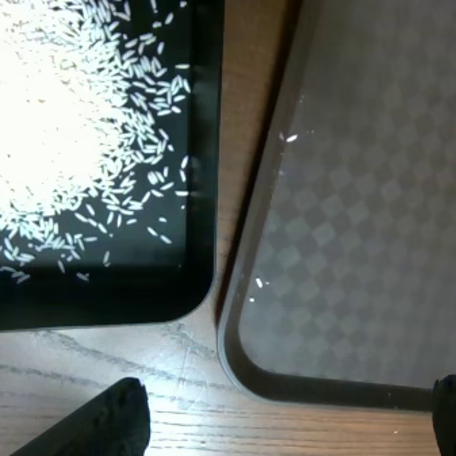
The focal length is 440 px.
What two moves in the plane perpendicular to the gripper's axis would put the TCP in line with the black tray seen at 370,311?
right by 0.055 m, then down by 0.096 m
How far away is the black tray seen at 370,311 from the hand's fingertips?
0.203 m
